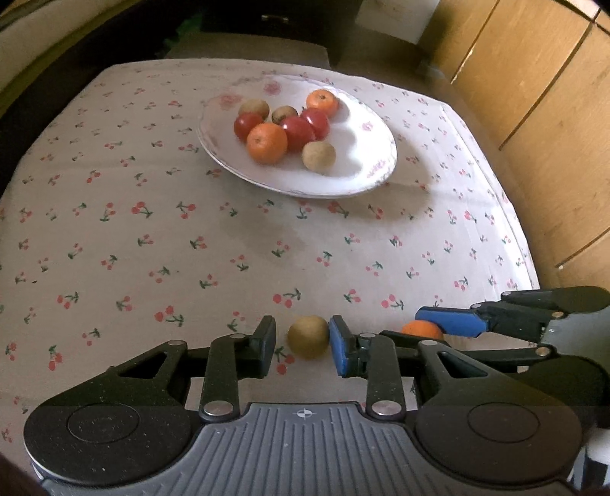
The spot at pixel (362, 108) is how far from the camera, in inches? about 10.9 in
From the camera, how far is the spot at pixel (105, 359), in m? about 0.142 m
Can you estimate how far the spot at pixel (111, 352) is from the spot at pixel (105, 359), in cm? about 0.6 cm
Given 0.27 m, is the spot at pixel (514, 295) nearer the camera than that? yes
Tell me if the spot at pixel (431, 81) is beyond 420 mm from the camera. yes
